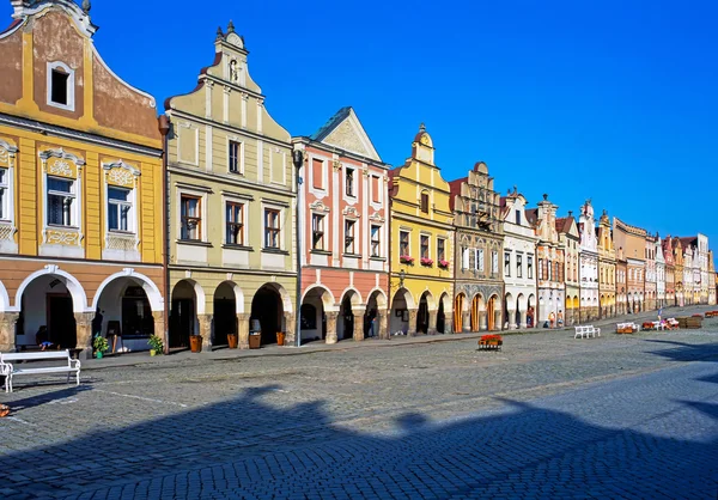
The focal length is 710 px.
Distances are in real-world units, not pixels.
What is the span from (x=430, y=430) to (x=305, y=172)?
80.0 feet

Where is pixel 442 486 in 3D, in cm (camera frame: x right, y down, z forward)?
(88, 249, 752)

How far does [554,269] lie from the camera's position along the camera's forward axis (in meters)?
63.1

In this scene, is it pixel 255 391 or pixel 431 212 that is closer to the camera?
pixel 255 391

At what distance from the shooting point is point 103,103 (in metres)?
25.1

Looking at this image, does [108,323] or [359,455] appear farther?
[108,323]

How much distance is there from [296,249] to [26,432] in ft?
76.9

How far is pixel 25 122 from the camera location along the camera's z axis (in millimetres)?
22516

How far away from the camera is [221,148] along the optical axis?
29812 millimetres

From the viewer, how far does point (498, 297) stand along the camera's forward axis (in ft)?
174

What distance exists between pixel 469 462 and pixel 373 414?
13.4 ft

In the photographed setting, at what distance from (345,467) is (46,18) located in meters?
20.9

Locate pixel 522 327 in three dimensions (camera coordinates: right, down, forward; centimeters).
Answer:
(1299, 614, 5666)

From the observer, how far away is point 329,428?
37.3 feet

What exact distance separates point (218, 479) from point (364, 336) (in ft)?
108

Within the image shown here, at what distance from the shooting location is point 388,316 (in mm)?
40094

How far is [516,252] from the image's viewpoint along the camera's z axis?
2223 inches

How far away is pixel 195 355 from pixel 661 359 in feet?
56.6

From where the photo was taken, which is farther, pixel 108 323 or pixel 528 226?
pixel 528 226

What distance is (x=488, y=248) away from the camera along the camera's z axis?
2050 inches

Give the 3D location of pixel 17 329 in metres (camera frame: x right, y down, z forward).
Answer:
(-11.74, 2.73, 24.48)

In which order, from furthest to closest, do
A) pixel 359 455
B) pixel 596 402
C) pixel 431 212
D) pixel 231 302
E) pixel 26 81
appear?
pixel 431 212 → pixel 231 302 → pixel 26 81 → pixel 596 402 → pixel 359 455

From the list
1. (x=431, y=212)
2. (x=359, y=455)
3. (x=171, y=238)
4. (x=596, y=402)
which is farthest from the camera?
(x=431, y=212)
